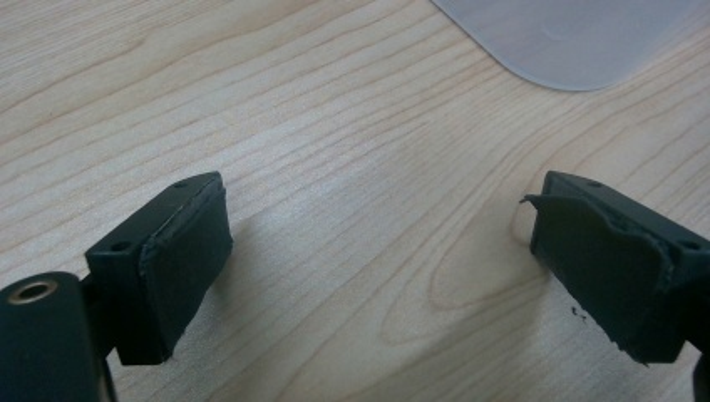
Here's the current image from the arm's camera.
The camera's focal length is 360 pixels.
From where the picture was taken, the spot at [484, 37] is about 13.3 cm away.
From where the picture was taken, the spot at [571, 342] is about 9.3 cm away.
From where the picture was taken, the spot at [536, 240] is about 10.0 cm away.
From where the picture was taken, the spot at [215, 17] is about 13.7 cm away.
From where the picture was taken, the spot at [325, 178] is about 11.1 cm away.
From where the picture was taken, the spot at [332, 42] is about 13.2 cm away.
